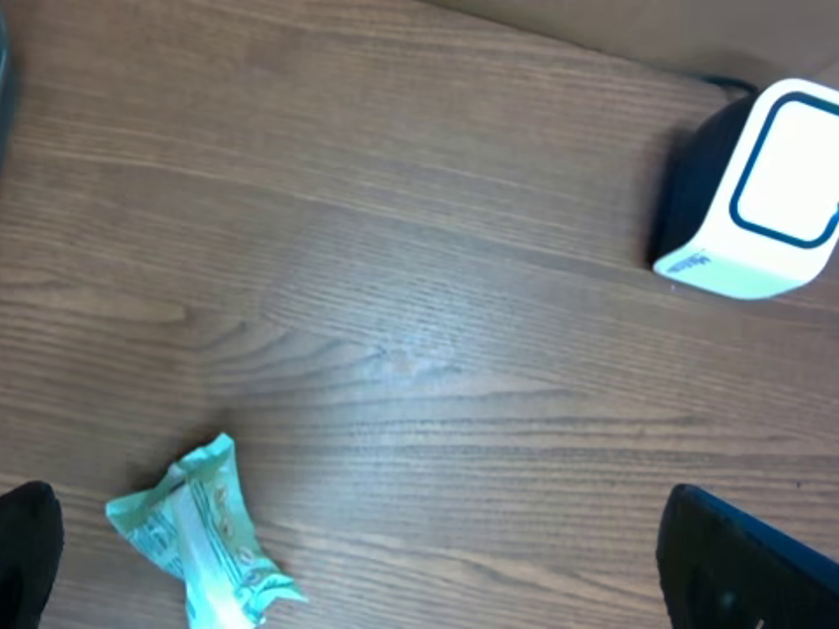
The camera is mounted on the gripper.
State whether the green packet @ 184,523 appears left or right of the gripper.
Left.
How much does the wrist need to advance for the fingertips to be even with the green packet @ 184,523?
Approx. 6.3in.
